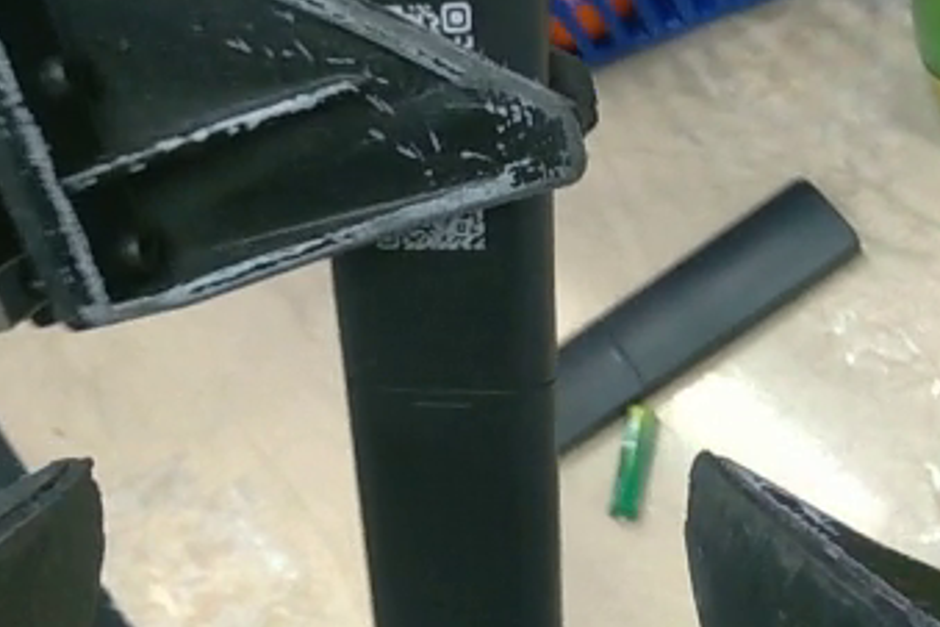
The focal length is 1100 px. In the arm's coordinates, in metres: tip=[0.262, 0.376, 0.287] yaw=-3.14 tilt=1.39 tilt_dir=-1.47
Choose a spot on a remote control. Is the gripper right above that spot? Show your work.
Remote control: at (450, 473)
Where the gripper would land: (575, 607)
Offset right in the picture ~ -0.013 m
Offset up in the picture ~ 0.019 m
Picture right, in the arm's axes = (cos(yaw), sin(yaw)) = (cos(-3.14), sin(-3.14)) = (-1.000, -0.002)
Picture up, in the arm's axes = (-sin(yaw), cos(yaw)) = (0.002, -1.000)
Move = offset right * picture right + offset up * picture up = -0.013 * (-1.000, -0.002) + 0.019 * (0.002, -1.000) = (0.013, -0.019) m
New position = tip + move = (0.262, 0.376) + (0.013, -0.019) = (0.275, 0.357) m
Distance to move = sqrt(0.013**2 + (-0.019)**2) = 0.023 m
Lined up (within 0.02 m)? 0.023 >= 0.02, so no
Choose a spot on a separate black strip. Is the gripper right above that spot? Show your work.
Separate black strip: at (711, 312)
Where the gripper would land: (575, 607)
Offset right in the picture ~ 0.004 m
Offset up in the picture ~ 0.150 m
Picture right, in the arm's axes = (cos(yaw), sin(yaw)) = (cos(-3.14), sin(-3.14)) = (-1.000, -0.002)
Picture up, in the arm's axes = (-sin(yaw), cos(yaw)) = (0.002, -1.000)
Move = offset right * picture right + offset up * picture up = 0.004 * (-1.000, -0.002) + 0.150 * (0.002, -1.000) = (-0.004, -0.150) m
New position = tip + move = (0.262, 0.376) + (-0.004, -0.150) = (0.258, 0.226) m
Distance to move = sqrt((-0.004)**2 + (-0.150)**2) = 0.150 m
Lined up (within 0.02 m)? 0.150 >= 0.02, so no
